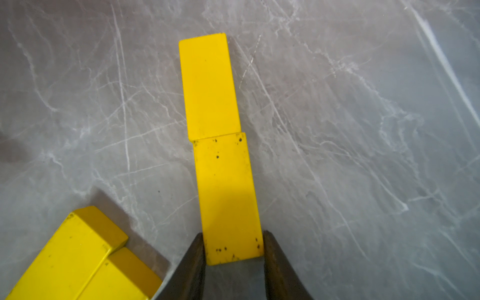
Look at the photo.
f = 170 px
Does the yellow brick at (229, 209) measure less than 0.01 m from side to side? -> no
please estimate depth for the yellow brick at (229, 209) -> about 8.9 cm
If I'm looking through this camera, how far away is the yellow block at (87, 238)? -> about 8.8 cm
